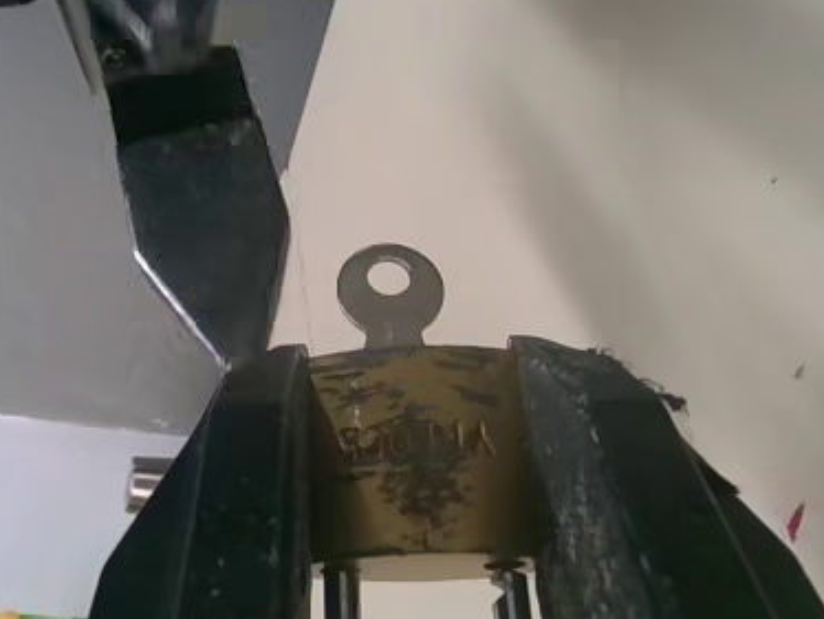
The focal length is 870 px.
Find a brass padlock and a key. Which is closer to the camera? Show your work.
Brass padlock: pixel (421, 463), depth ≈ 8.6 cm
Key: pixel (391, 294), depth ≈ 13.4 cm
Comparison: 8.6 < 13.4
Closer to the camera: brass padlock
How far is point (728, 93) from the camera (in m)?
0.187
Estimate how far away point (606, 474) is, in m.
0.069
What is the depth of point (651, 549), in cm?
6.3
